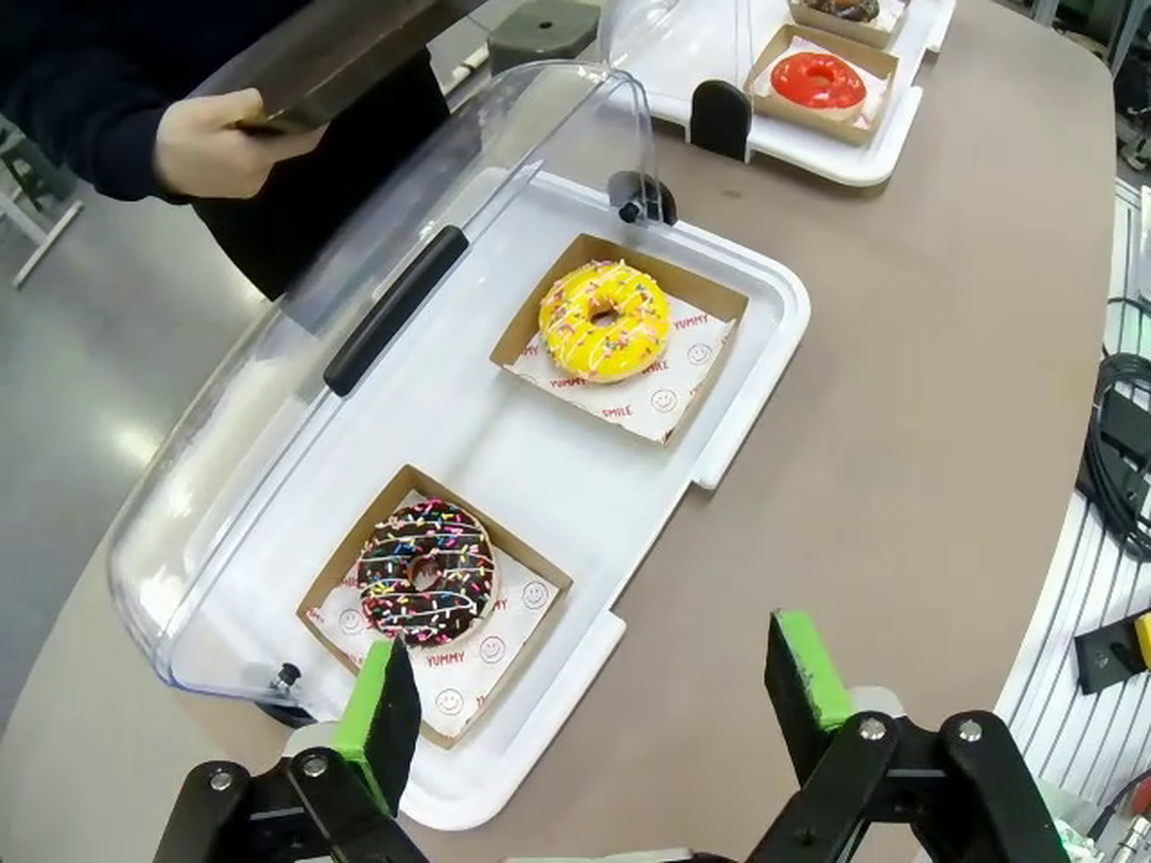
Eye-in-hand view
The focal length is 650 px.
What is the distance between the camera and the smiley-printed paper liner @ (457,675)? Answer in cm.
39.0 centimeters, roughly.
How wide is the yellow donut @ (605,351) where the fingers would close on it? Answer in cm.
I'd say 9.1 centimeters.
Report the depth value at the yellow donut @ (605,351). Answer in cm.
Maybe 43.9 centimeters.
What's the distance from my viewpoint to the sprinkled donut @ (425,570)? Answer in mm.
Looks like 391 millimeters.
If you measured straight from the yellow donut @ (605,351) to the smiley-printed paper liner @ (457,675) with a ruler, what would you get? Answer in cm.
approx 23.5 centimeters
